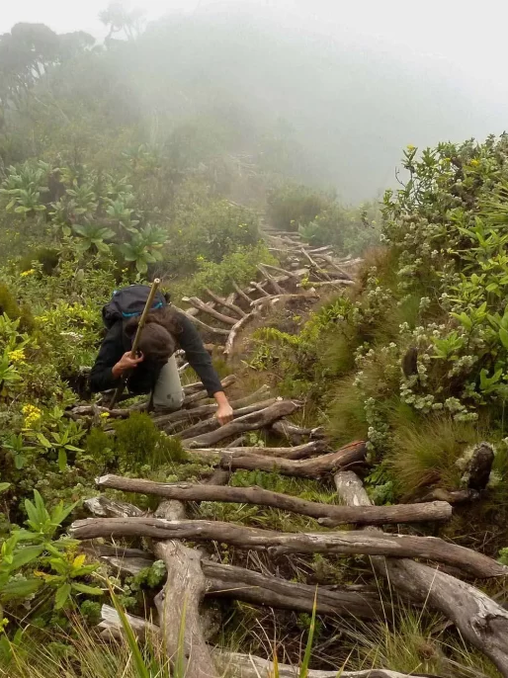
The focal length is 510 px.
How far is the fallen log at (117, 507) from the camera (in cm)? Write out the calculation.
Edges: (84, 507), (142, 510)
Real size: about 33.0 cm
Apparent size = sqrt((142 - 84)^2 + (510 - 507)^2) = 58 px
Depth = focal length * real size / apparent size = 510 * 33.0 / 58 = 290.2 cm
